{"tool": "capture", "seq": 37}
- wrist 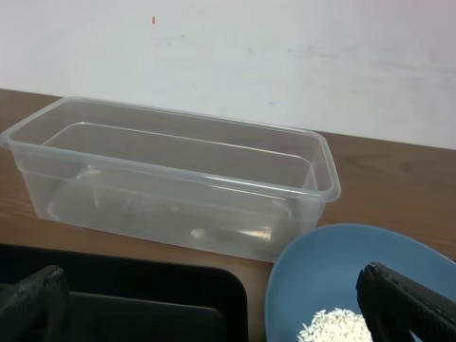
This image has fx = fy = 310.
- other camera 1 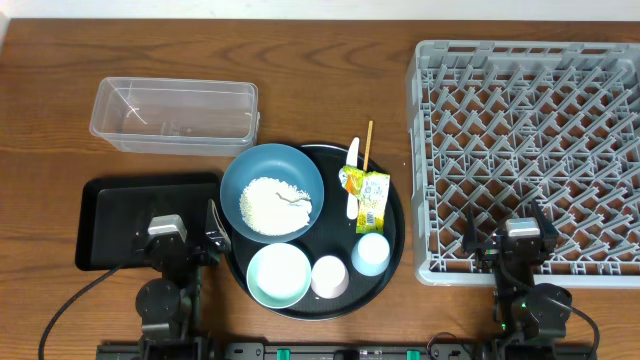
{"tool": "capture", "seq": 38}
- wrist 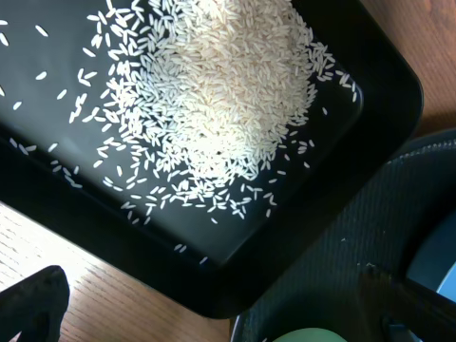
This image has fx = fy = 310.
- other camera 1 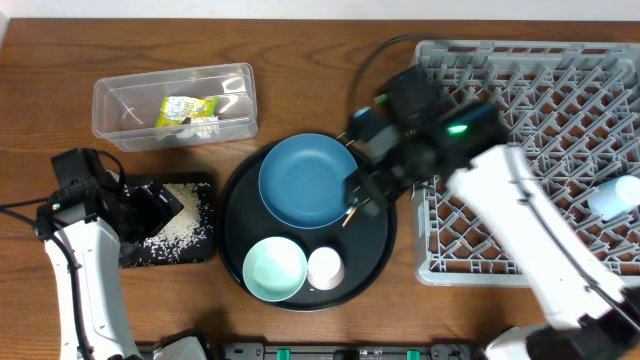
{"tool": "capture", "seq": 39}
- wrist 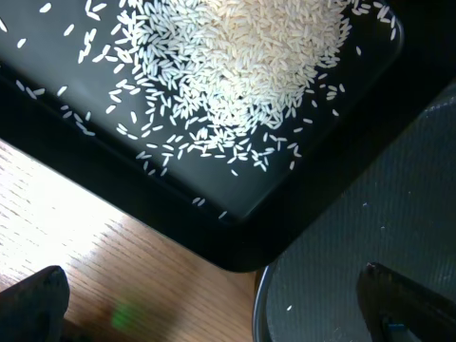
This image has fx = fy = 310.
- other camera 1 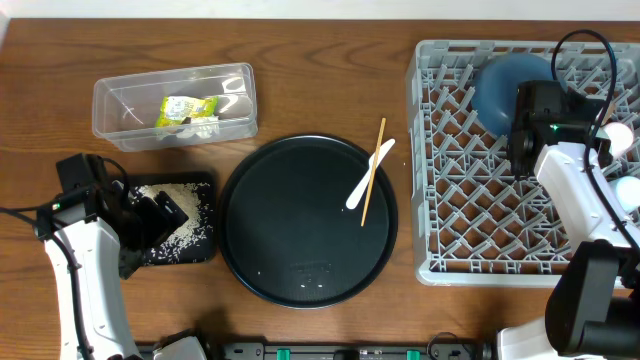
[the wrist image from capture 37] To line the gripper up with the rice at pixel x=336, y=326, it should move 9.6 centimetres to the right and 14.1 centimetres down.
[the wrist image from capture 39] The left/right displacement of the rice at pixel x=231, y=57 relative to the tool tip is 1.0 centimetres to the right.
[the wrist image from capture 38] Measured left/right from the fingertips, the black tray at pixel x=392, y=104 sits 11.2 centimetres to the right.
